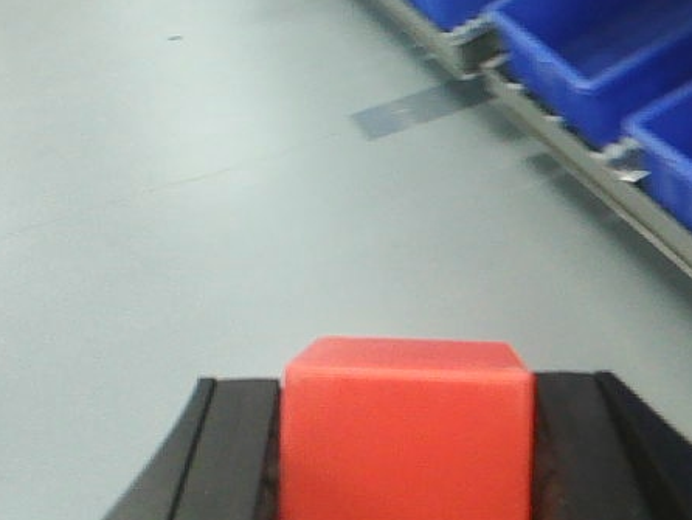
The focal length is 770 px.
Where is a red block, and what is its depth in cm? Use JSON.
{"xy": [404, 480], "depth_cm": 10.6}
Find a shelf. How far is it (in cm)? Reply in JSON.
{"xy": [683, 256], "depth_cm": 119.0}
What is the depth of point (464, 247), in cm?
148.0
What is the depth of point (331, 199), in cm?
164.9
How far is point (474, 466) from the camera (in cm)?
10.6
